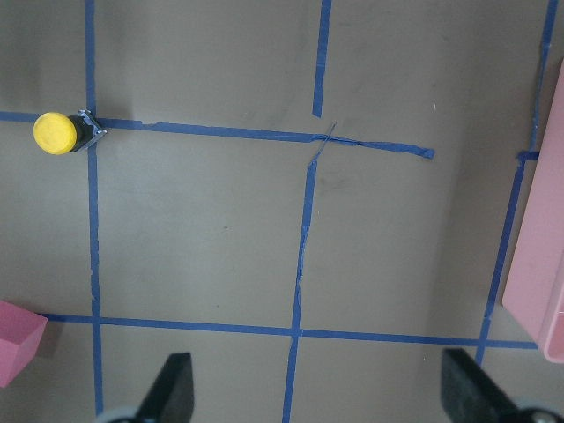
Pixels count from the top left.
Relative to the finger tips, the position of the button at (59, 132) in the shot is higher.
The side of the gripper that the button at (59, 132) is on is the left.
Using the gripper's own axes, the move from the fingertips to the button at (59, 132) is 21.8 cm left, 10.8 cm up and 22.0 cm forward.
